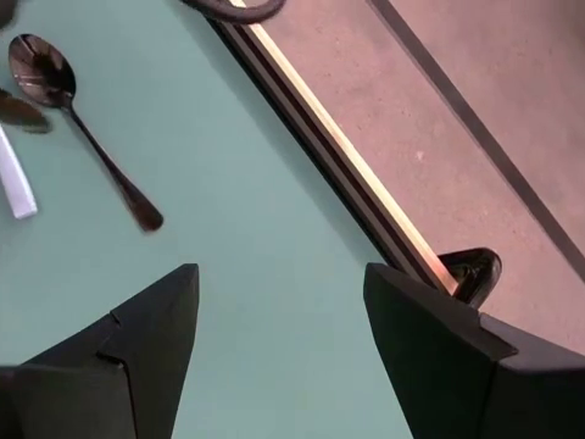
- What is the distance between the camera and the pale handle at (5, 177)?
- 260 millimetres
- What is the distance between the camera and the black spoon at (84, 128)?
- 287 millimetres
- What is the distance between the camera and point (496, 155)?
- 1589 millimetres
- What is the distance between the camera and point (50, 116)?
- 282 millimetres
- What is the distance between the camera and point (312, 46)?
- 1426 millimetres
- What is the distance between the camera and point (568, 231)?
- 1611 millimetres
